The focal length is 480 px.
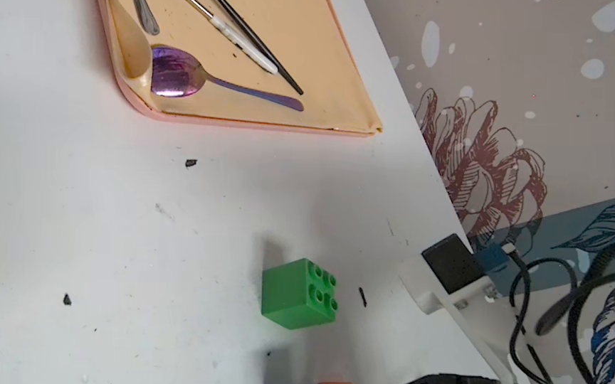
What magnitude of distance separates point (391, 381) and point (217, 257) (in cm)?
21.5

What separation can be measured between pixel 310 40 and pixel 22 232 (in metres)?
0.409

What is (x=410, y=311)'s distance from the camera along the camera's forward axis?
544mm

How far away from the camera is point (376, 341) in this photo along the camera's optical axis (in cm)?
46.9

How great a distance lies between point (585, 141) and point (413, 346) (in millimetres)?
402

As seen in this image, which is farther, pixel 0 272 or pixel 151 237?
pixel 151 237

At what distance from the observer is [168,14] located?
36.6 centimetres

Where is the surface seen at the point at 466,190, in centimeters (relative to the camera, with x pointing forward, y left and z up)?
(83.6, -22.1, 0.6)

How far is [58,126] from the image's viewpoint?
252mm

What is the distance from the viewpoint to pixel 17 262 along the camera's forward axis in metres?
0.209

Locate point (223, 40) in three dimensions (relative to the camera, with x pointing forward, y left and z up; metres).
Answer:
(0.419, 0.075, 0.126)

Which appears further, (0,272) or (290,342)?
(290,342)

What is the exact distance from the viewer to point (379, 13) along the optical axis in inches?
34.25

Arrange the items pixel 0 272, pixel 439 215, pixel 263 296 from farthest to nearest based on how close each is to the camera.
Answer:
pixel 439 215, pixel 263 296, pixel 0 272

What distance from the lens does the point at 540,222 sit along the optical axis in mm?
797

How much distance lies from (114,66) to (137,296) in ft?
0.455

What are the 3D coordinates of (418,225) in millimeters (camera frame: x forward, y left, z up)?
(640, -118, -34)

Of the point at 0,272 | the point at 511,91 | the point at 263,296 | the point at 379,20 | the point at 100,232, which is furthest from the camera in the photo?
the point at 379,20

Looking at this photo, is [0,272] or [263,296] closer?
[0,272]

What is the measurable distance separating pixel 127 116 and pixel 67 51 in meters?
0.056

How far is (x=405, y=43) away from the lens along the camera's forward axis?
85.5cm

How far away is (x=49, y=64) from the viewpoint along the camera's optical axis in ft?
0.849

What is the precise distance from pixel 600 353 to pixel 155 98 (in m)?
0.701
